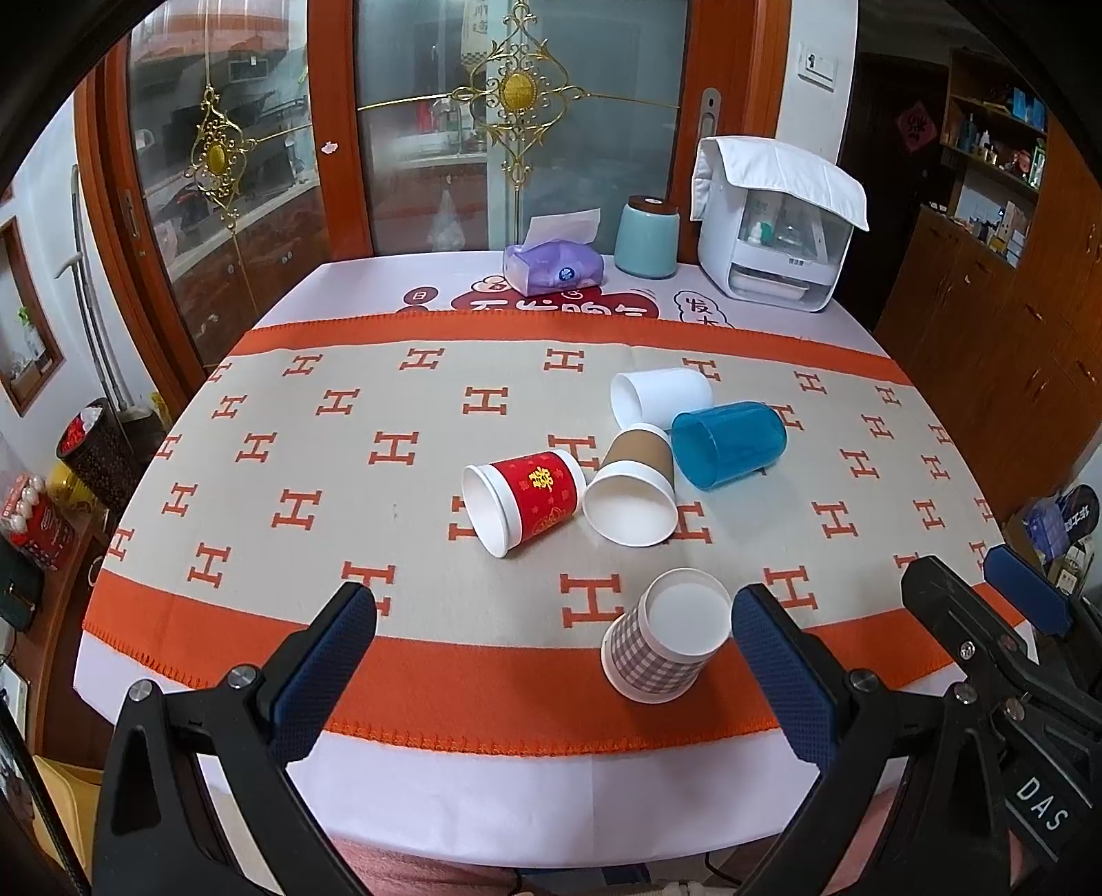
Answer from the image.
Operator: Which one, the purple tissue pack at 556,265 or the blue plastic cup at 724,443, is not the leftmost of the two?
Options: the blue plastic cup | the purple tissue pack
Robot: the blue plastic cup
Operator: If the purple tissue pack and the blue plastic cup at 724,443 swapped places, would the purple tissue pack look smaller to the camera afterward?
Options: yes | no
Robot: no
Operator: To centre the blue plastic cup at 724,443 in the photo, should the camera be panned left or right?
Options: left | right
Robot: right
